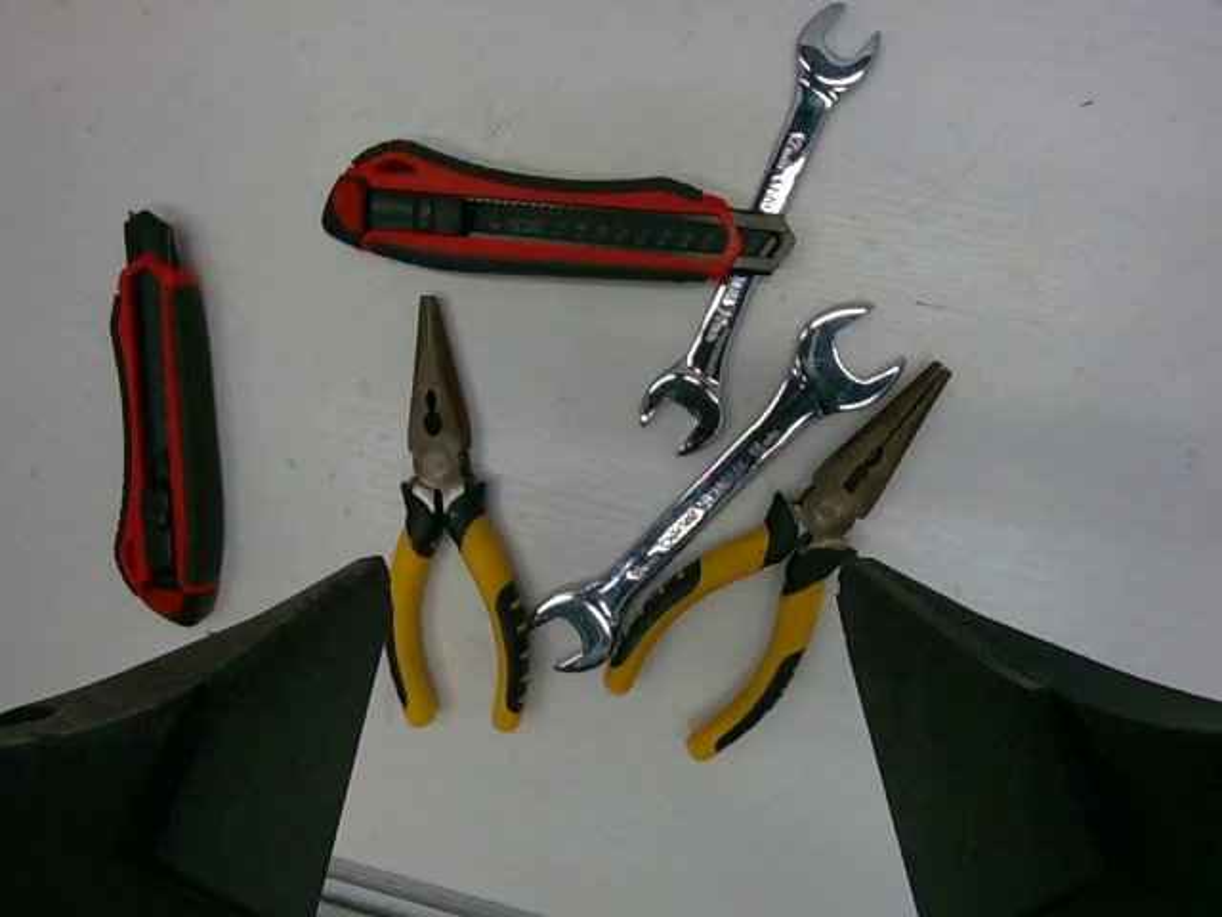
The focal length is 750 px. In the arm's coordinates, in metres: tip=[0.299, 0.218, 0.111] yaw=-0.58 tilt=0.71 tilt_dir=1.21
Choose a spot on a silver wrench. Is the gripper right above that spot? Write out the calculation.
Silver wrench: at (829, 75)
Going straight down, the gripper lands at: (678, 479)
Offset right in the picture ≈ 0.049 m
Offset up in the picture ≈ 0.130 m
Picture right, in the arm's axes = (cos(yaw), sin(yaw)) = (cos(-0.58), sin(-0.58)) = (0.836, -0.548)
Picture up, in the arm's axes = (-sin(yaw), cos(yaw)) = (0.548, 0.836)
Move = offset right × picture right + offset up × picture up = 0.049 × (0.836, -0.548) + 0.130 × (0.548, 0.836) = (0.112, 0.082) m
Goal = tip + move = (0.299, 0.218) + (0.112, 0.082) = (0.411, 0.300) m
Length of the move = √(0.112² + 0.082²) = 0.139 m
Lined up (within 0.02 m)? 0.139 ≥ 0.02, so no
